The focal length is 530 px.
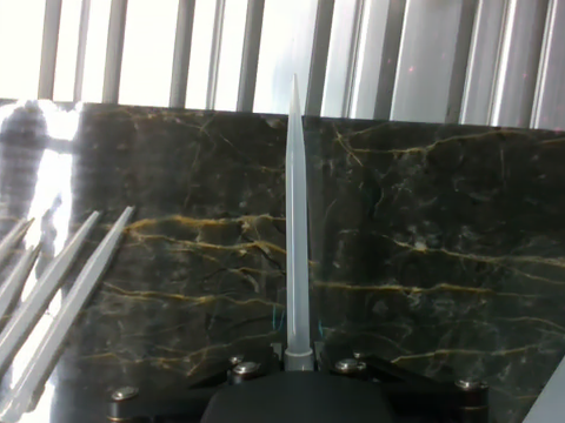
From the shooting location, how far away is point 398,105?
11.81 inches

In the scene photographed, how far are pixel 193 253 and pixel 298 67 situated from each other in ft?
0.410

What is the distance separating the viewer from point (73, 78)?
1.051 ft

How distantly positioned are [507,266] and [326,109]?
13.7 centimetres

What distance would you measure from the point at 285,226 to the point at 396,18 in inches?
5.28

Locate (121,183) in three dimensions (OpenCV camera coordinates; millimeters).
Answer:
(-95, -16, 320)

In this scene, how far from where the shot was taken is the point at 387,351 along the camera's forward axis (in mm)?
310

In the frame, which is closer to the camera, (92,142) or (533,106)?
(533,106)

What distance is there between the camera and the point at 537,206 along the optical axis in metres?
0.294

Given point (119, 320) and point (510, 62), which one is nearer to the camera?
point (510, 62)

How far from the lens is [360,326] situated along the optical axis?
31.1 cm

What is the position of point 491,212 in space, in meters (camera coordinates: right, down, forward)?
(0.119, 0.000, 0.297)

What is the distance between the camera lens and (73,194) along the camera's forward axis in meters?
0.324

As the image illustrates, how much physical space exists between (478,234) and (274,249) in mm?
117

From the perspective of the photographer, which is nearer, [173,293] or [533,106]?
[533,106]

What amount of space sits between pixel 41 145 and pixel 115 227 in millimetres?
66

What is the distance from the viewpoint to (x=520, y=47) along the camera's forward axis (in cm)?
29.0

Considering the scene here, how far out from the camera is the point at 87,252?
0.325 metres

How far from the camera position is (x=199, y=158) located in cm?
31.4

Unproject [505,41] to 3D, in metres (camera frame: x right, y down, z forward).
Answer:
(0.124, -0.095, 0.291)

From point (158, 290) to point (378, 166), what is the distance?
150mm
